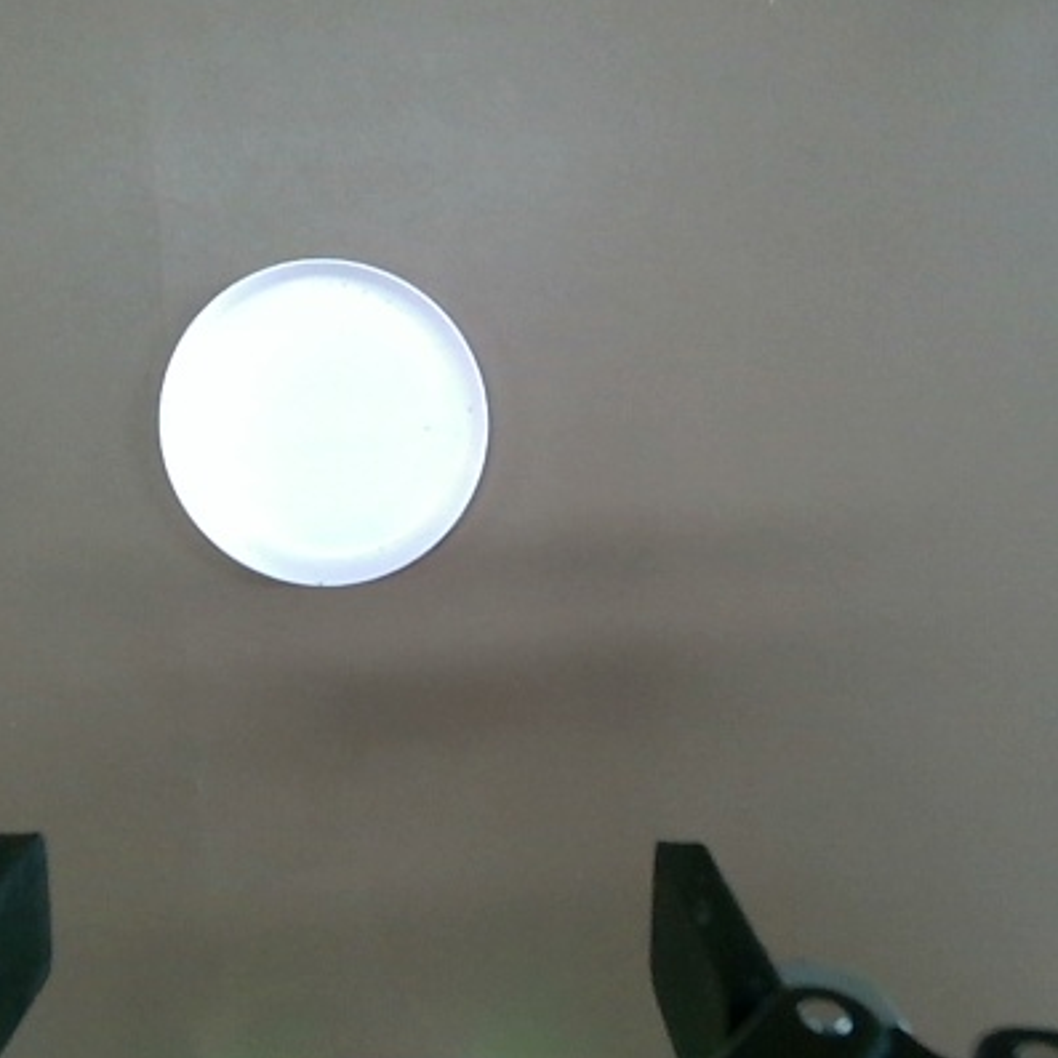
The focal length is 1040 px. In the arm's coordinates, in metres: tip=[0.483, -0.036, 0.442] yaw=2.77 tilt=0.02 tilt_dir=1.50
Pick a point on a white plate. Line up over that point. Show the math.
White plate: pixel (323, 393)
Spot straight below the gripper: (398, 491)
Gap right in the image ≈ -0.042 m
Gap up in the image ≈ 0.058 m
Image right, in the arm's axes = (cos(yaw), sin(yaw)) = (cos(2.77), sin(2.77)) = (-0.932, 0.363)
Image up, in the arm's axes = (-sin(yaw), cos(yaw)) = (-0.363, -0.932)
Move = gap right * image right + gap up * image up = -0.042 * (-0.932, 0.363) + 0.058 * (-0.363, -0.932) = (0.018, -0.069) m
Target = tip + move = (0.483, -0.036) + (0.018, -0.069) = (0.501, -0.105) m
Distance to move = sqrt(0.018^2 + (-0.069)^2) = 0.071 m
Lined up already (within 0.02 m)? 0.071 >= 0.02, so no
